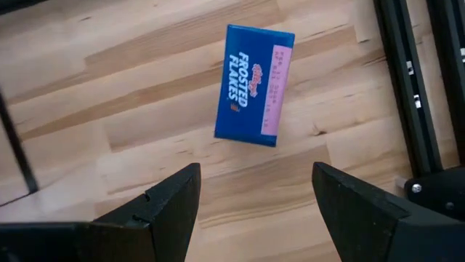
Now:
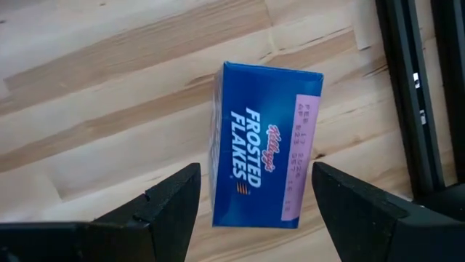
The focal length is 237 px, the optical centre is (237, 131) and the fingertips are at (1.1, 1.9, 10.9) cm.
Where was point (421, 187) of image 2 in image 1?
[419, 169]
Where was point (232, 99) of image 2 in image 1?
[231, 47]
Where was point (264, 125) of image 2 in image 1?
[251, 64]
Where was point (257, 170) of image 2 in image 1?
[245, 94]
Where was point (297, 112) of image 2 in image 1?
[274, 57]
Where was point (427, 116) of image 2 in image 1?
[422, 101]
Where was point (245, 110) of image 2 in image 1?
[239, 53]
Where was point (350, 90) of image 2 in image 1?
[349, 77]
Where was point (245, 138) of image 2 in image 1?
[237, 72]
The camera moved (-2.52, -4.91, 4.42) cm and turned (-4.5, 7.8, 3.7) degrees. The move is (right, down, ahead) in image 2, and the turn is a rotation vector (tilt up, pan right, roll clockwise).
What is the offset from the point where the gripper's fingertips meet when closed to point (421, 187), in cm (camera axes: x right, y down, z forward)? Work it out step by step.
In image 1: (419, 169)
Lens distortion: small
With the camera's turn undone = (419, 169) rotated by (4.5, -7.8, -3.7) degrees = (373, 138)
Shift in y = 138 − 187 = -49 px
Pixels from centre = 138 − 131 = 7 px
Depth = (focal length × move down − pixels from centre × move ahead) / shift = (237 × (-4.91) − 7 × 4.42) / (-49) = (-1163.67 − 30.94) / (-49) = -1194.61 / (-49) = 24.4 cm
Right of the camera ≈ 19.2 cm
Down from the camera ≈ 5.8 cm
Offset = (right, down, depth) − fingertips = (19.2, 5.8, 24.4) − (1.1, 1.9, 10.9) = (18.1, 3.9, 13.5) cm
If I closed now, would that point be between the fingertips? no
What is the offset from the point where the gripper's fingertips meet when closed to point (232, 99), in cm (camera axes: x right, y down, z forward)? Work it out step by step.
In image 1: (231, 47)
Lens distortion: small
With the camera's turn undone = (231, 47) rotated by (4.5, -7.8, -3.7) degrees = (191, 26)
Shift in y = 26 − 99 = -73 px
Pixels from centre = 26 − 131 = -105 px
Depth = (focal length × move down − pixels from centre × move ahead) / shift = (237 × (-4.91) − (-105) × 4.42) / (-73) = (-1163.67 − (-464.1)) / (-73) = -699.57 / (-73) = 9.6 cm
Right of the camera = (x − centre x) × depth / focal length = (232 − 237) × 9.6 / 237 = -0.2 cm
Down from the camera = (y − centre y) × depth / focal length = (99 − 131) × 9.6 / 237 = -1.3 cm
Offset = (right, down, depth) − fingertips = (-0.2, -1.3, 9.6) − (1.1, 1.9, 10.9) = (-1.3, -3.2, -1.3) cm
If I closed now, would that point be between the fingertips? no
